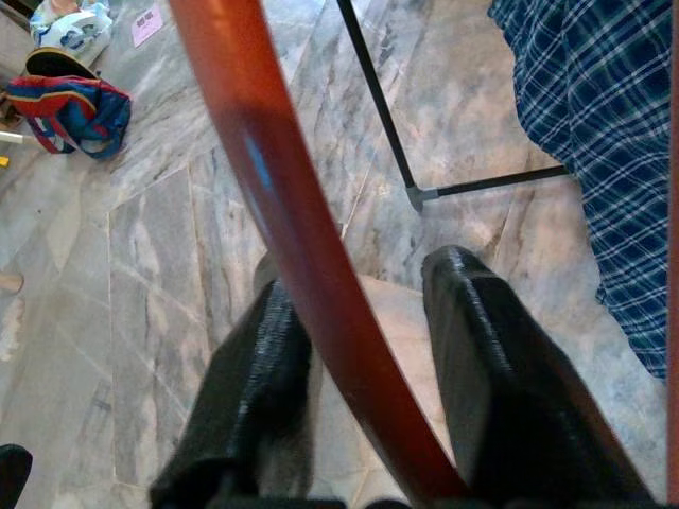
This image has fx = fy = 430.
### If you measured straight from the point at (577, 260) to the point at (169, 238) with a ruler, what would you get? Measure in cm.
94 cm

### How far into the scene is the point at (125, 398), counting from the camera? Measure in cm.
104 cm

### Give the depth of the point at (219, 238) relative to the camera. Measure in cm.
105 cm

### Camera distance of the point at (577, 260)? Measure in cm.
72 cm

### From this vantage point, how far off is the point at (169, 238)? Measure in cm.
112 cm

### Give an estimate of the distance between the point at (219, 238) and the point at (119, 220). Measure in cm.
38 cm

